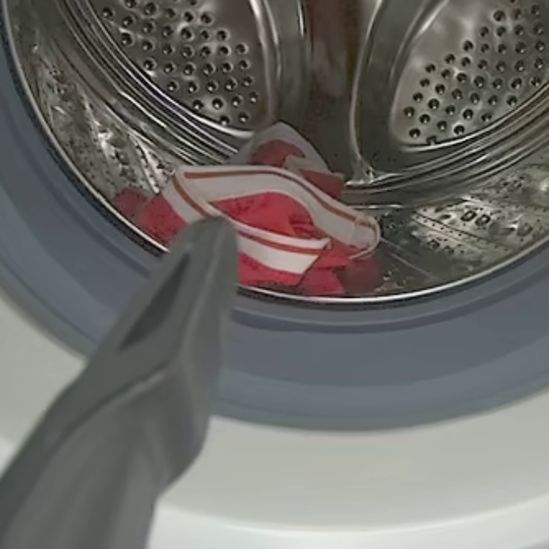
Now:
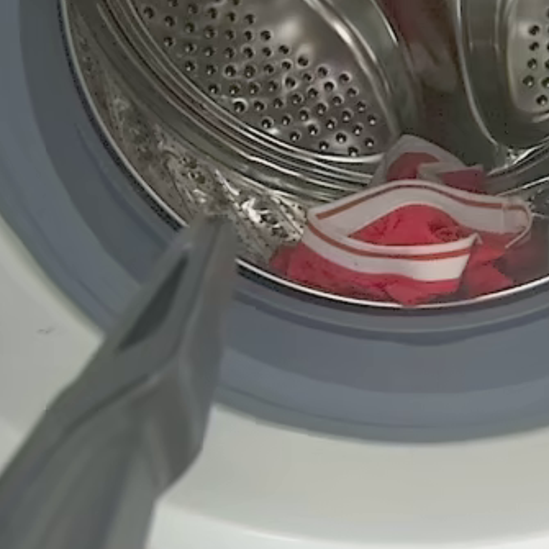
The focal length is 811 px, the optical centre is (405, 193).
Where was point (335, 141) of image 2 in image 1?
[209, 104]
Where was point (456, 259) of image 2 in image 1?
[304, 256]
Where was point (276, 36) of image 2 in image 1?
out of view
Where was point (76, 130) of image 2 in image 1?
out of view
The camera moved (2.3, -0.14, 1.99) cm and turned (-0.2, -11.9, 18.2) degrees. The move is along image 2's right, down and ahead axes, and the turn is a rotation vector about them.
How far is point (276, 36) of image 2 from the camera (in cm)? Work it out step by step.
In image 1: out of view, so can't triangulate
Depth by eye: about 69.1 cm
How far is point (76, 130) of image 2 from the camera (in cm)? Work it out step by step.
In image 1: out of view, so can't triangulate
Depth by eye: about 33.7 cm
